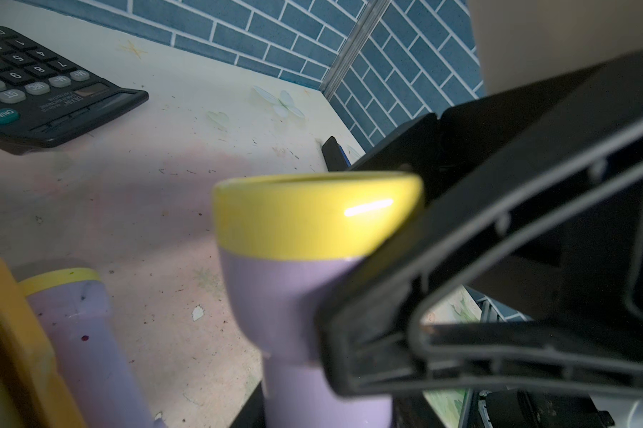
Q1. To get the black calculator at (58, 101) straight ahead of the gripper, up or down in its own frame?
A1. Up.

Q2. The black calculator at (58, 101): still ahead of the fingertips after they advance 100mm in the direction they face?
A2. Yes.

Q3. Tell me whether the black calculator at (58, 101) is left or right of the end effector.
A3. left

